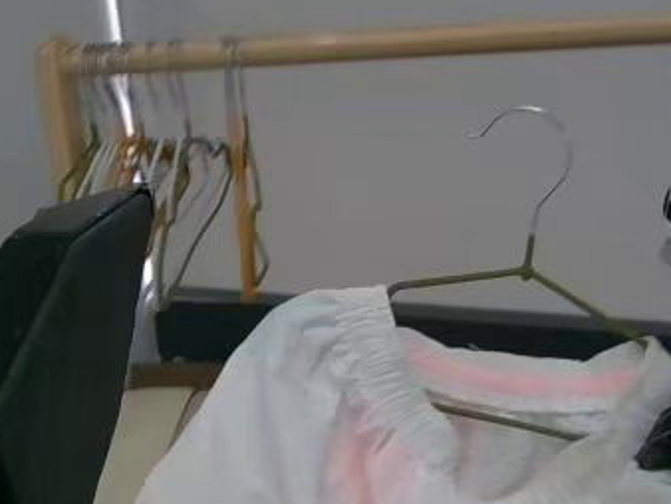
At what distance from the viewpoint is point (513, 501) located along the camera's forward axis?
1.269 feet

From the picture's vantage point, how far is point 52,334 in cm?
7.1

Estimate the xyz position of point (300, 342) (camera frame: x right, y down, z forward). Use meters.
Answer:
(-0.019, 0.048, 0.428)

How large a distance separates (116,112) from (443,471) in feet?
1.39

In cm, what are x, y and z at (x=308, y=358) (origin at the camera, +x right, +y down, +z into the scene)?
(-1.5, 5.6, 42.7)

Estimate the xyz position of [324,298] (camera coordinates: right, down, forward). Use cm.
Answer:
(-0.6, 2.5, 43.5)

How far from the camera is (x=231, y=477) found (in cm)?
39.6

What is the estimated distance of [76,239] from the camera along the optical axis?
79 millimetres

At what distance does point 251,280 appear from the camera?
558 millimetres

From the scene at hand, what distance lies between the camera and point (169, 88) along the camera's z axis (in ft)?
2.14

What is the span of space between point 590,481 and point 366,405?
0.11 meters

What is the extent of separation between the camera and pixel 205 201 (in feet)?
2.30

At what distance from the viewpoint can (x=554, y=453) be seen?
1.395 ft

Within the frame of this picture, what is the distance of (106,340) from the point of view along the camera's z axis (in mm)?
87

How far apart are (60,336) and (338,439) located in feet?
1.15
